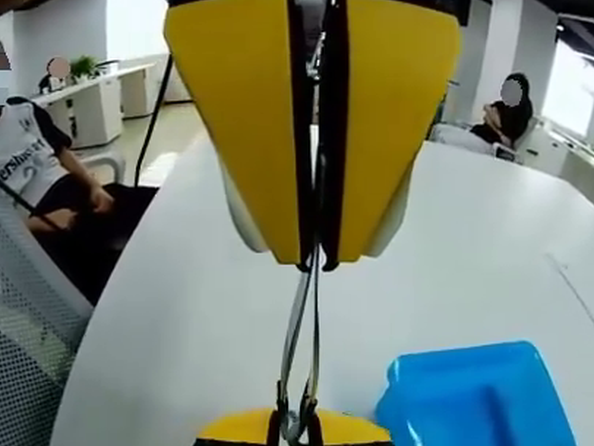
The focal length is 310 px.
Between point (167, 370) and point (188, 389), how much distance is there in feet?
0.073

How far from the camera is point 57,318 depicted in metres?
0.189

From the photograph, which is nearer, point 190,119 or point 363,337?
point 363,337

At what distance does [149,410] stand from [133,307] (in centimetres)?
9.7

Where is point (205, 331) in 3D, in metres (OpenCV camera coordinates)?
(-0.070, 0.081, 0.219)

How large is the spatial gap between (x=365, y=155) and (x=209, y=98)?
2.5cm

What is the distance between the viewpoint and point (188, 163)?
48.6cm

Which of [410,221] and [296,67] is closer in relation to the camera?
[296,67]

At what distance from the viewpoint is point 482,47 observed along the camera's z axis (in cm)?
335.5

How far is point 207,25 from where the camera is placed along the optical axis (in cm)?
4.1

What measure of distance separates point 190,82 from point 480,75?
4.918m

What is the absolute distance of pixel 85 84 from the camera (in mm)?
2518

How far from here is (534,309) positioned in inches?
10.36

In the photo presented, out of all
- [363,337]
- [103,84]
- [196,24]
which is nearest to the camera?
[196,24]

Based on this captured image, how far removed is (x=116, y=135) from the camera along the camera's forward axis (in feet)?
10.029

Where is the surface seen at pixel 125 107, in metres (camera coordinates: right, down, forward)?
(-2.282, -1.647, 3.527)

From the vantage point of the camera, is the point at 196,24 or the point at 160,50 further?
the point at 160,50

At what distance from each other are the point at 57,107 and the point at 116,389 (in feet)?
12.789

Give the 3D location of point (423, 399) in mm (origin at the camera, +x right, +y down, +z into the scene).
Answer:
(88, 118, 174)

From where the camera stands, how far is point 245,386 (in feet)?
0.601

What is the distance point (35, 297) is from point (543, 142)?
12.420 ft

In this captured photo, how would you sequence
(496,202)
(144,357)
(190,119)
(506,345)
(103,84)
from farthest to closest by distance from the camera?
(190,119)
(103,84)
(496,202)
(144,357)
(506,345)

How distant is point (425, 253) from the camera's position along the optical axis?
327 millimetres
